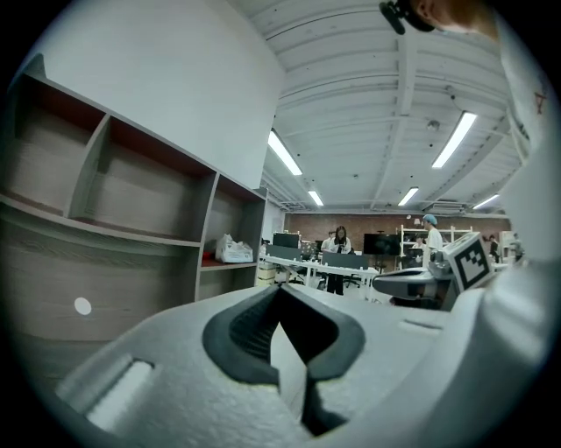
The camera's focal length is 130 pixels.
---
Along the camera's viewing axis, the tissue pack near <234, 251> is 0.449 meters out.
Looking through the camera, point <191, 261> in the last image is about 0.315 meters away.
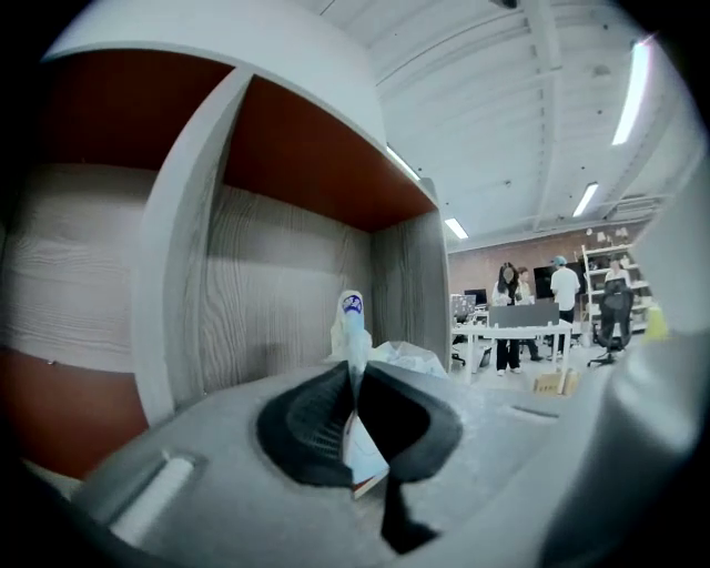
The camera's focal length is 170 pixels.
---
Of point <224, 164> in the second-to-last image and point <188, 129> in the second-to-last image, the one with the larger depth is point <224, 164> in the second-to-last image.
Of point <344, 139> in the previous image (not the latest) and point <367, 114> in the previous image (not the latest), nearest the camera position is point <367, 114> in the previous image (not the latest).
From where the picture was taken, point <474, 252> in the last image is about 3.986 meters away.
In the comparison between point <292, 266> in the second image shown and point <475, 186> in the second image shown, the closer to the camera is point <292, 266> in the second image shown.
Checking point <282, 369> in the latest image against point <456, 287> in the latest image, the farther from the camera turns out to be point <456, 287> in the latest image.
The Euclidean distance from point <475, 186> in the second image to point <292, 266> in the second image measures 3.179 meters.
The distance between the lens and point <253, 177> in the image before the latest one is 0.675 meters.
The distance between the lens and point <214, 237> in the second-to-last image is 0.483 meters.
